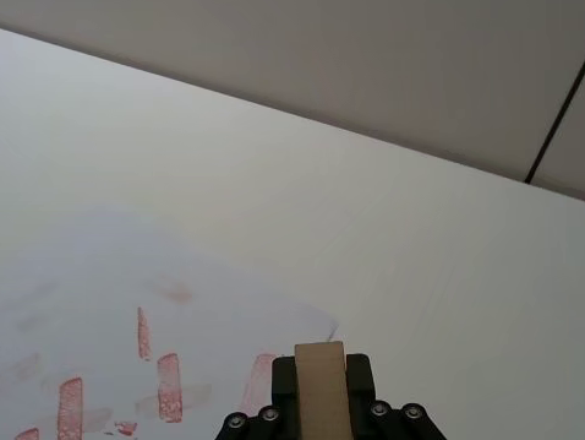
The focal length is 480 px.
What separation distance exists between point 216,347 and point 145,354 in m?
0.04

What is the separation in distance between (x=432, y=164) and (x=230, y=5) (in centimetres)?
20.8

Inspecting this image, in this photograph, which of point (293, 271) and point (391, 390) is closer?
point (391, 390)

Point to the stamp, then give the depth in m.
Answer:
[322,407], 0.158 m

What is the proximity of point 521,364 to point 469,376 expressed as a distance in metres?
0.04

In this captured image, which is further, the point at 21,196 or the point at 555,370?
the point at 21,196

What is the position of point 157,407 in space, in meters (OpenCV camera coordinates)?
(-0.075, 0.105, 0.265)

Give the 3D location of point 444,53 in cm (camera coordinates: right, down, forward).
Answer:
(10.8, -11.8, 34.3)

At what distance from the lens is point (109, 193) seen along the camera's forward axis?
0.37 m

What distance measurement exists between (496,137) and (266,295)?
0.21 m

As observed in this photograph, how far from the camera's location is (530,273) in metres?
0.32

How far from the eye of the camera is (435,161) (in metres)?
0.40

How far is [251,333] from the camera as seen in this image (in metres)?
0.29

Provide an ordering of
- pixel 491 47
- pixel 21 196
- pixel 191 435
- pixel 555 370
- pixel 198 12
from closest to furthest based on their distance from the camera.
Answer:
pixel 191 435
pixel 555 370
pixel 491 47
pixel 21 196
pixel 198 12

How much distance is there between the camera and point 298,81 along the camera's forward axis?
418 mm

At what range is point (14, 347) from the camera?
288 millimetres

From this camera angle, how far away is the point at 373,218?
35.6cm

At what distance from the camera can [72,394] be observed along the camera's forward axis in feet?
0.88
